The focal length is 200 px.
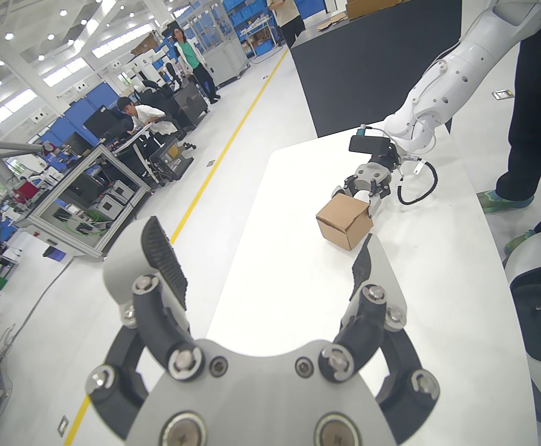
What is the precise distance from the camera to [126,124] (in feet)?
8.871

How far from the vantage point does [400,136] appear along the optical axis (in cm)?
43.7

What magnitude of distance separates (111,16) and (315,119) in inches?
301.21

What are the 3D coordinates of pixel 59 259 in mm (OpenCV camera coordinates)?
(-3533, 587, 3272)

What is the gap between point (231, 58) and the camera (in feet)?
15.718

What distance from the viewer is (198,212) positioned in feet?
7.163

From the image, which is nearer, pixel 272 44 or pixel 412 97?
pixel 412 97

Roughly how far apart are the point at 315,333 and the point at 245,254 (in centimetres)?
29.2

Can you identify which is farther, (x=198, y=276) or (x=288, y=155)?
(x=198, y=276)

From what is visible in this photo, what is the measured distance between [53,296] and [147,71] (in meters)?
4.089

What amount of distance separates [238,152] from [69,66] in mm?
6739

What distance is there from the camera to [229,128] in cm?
325.1

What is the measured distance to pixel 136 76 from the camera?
135.78 inches

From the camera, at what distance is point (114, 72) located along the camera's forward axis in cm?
548.6

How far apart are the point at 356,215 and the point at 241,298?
0.341 m

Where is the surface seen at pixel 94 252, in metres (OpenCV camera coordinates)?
(-2.101, 0.332, 2.411)

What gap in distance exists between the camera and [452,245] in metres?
0.375

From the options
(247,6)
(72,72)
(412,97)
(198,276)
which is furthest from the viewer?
(72,72)

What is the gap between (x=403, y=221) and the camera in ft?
1.474

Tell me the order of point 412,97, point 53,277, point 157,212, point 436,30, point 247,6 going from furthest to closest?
point 247,6 > point 53,277 > point 157,212 > point 436,30 > point 412,97

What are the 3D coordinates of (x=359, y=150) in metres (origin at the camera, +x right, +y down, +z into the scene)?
(0.186, -0.148, 0.391)

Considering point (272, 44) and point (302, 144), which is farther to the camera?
point (272, 44)

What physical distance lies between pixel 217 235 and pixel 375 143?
1595 mm
